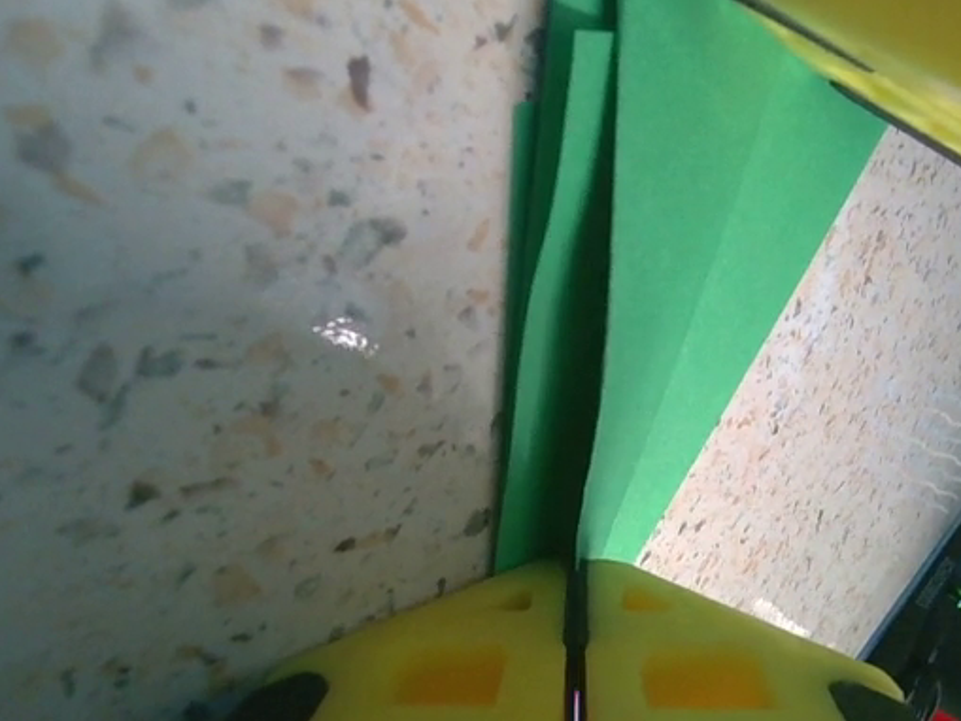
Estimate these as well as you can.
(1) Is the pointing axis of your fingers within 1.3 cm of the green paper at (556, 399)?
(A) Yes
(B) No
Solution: B
